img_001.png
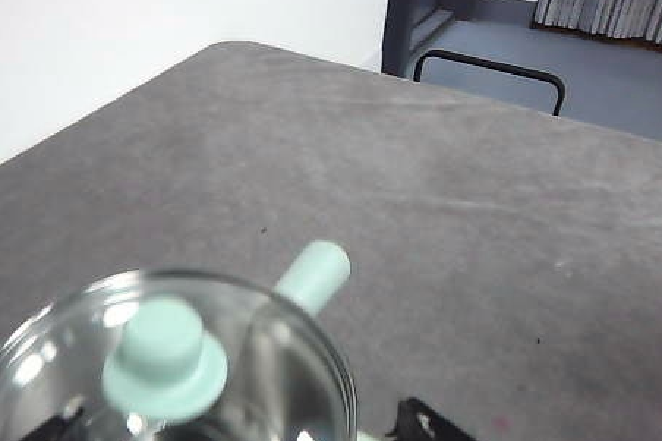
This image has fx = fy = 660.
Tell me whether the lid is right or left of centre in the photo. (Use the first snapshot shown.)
left
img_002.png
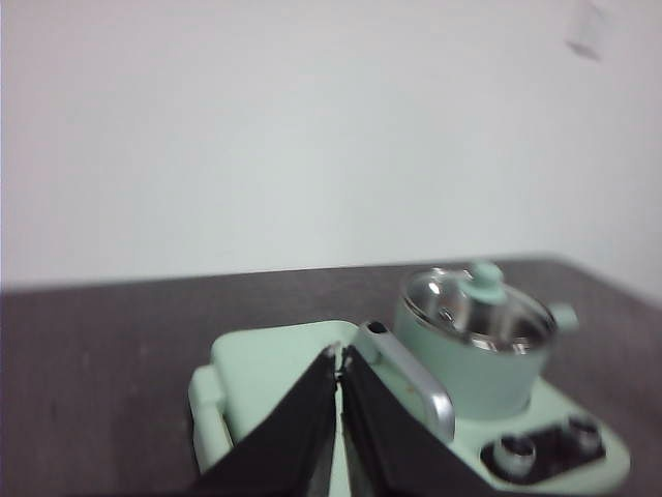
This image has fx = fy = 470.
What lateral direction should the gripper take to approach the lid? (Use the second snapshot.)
right
